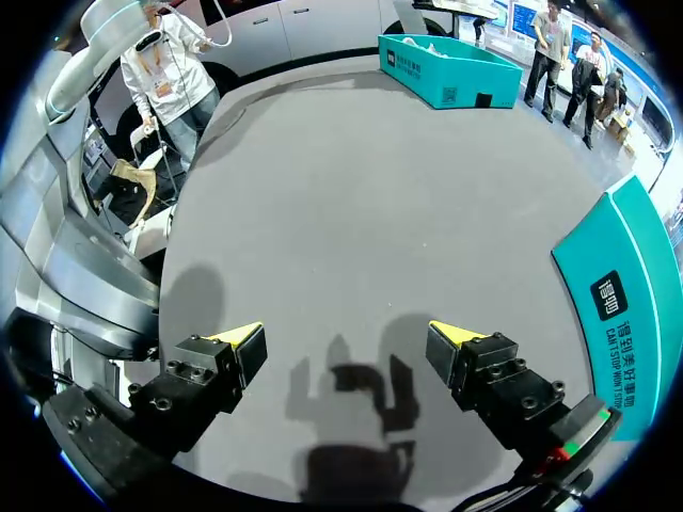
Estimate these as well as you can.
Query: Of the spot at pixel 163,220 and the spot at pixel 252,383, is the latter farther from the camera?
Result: No
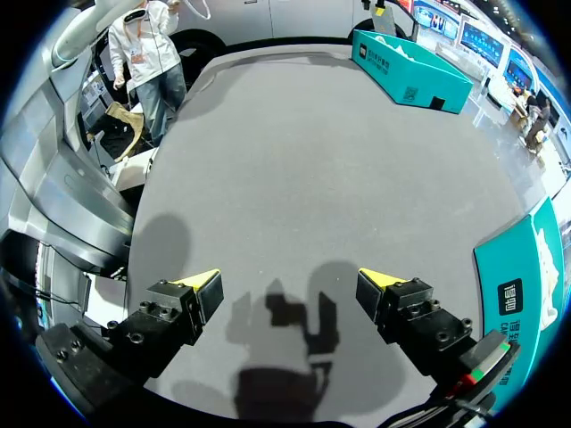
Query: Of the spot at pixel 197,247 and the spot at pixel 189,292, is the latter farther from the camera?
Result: No
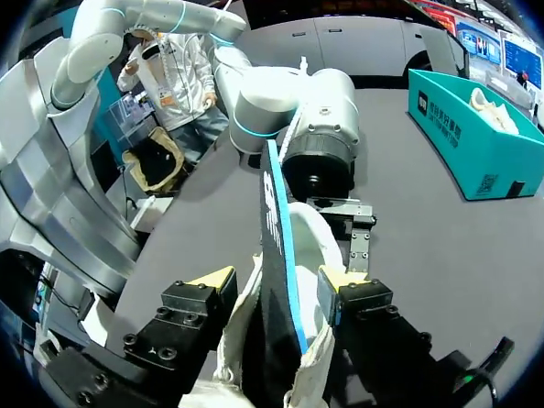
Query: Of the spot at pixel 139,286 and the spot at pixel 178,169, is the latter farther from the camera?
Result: Yes
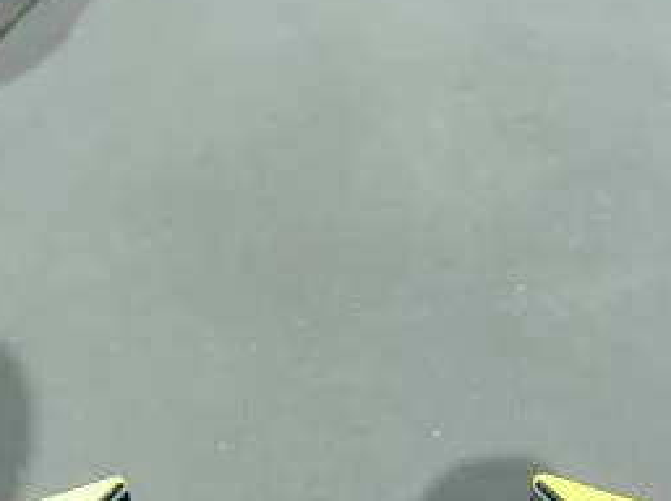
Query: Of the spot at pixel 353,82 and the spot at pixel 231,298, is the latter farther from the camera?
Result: No
